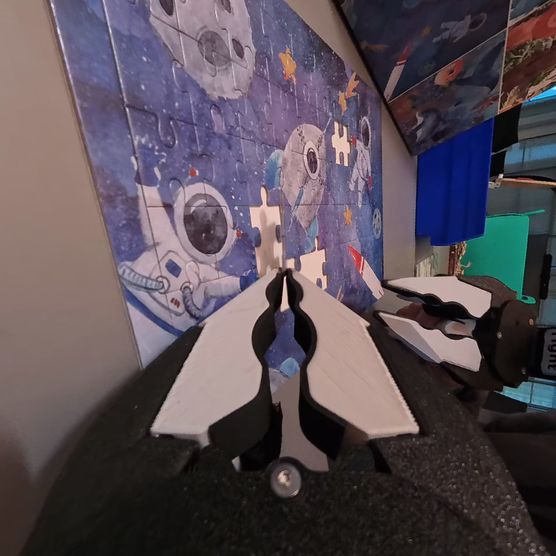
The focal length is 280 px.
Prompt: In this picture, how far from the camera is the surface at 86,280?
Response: about 8.9 centimetres

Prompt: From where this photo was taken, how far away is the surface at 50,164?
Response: about 8.3 centimetres

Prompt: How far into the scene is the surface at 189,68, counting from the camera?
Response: about 11.8 centimetres

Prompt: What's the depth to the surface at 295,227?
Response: about 18.1 centimetres

